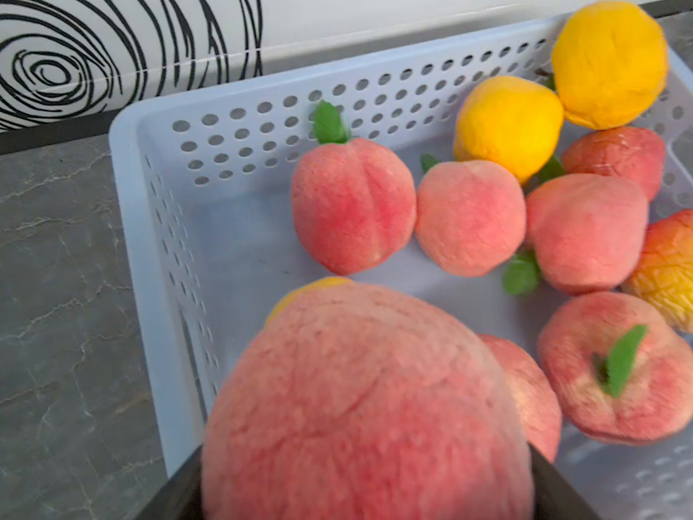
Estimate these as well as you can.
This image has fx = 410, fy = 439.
In this photo, of the blue basket at pixel column 226, row 148 and the pink peach at pixel column 369, row 429, the one closer to the camera is the pink peach.
The camera is separated from the spot at column 642, row 269 by 0.239 metres.
Measured in 3D, the distance from the blue basket at pixel column 226, row 148 to the spot at column 340, row 18 is 0.168 metres.
Seen from the camera, of the spot at column 285, row 349 and the spot at column 41, row 29 the further one is the spot at column 41, row 29.
Measured from the camera, the spot at column 340, row 18 is 0.325 metres away.
Measured from the camera, the spot at column 418, row 210 is 0.237 metres away.
Relative to the camera, the spot at column 34, row 204 sits at a depth of 0.262 metres.
